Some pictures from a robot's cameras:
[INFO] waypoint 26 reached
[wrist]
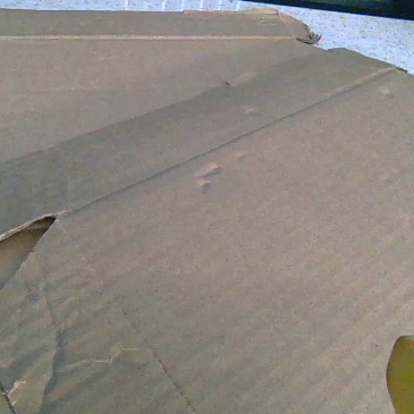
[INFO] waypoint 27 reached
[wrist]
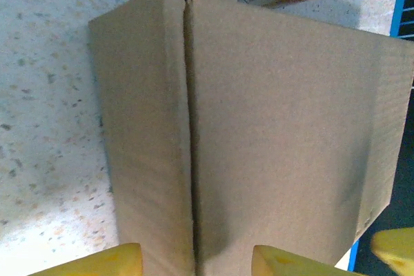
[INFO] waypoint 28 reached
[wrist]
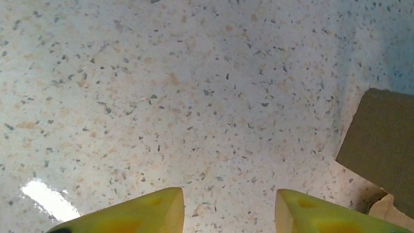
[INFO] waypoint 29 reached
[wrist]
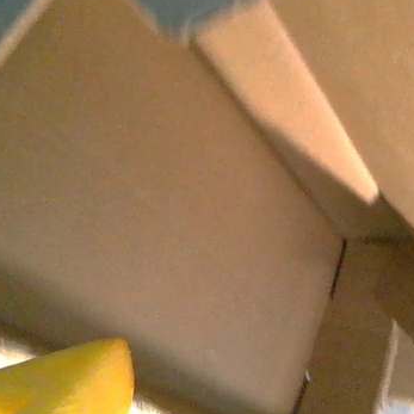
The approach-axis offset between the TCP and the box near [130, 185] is 11.6 cm.
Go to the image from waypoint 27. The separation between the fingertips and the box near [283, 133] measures 6.1 cm.
